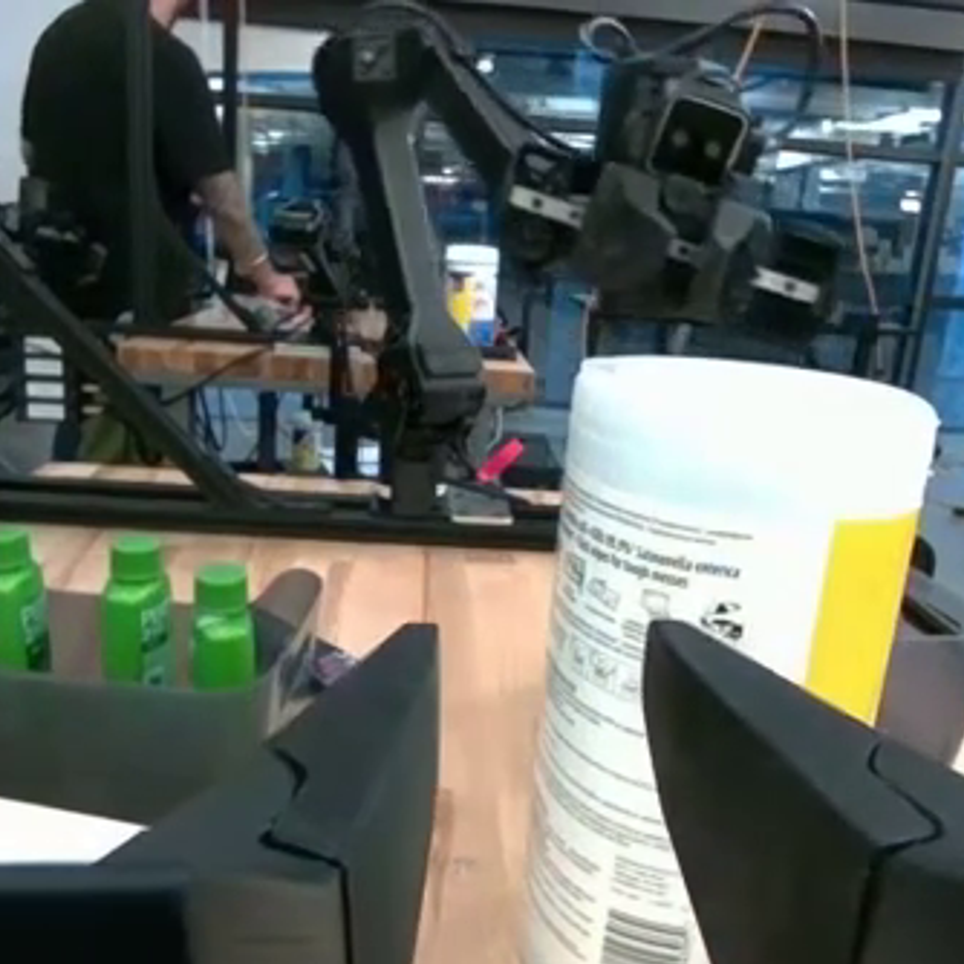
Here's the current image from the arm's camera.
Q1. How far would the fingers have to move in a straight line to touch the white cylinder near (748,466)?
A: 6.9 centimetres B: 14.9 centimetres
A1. B

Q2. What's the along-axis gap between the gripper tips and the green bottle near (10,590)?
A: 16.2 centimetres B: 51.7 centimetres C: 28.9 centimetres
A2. C

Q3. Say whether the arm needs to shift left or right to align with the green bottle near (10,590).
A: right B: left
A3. B

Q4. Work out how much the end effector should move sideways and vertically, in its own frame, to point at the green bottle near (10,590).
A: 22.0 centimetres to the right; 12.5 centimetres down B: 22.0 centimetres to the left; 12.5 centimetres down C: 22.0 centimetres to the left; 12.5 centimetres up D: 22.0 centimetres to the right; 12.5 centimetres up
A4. B

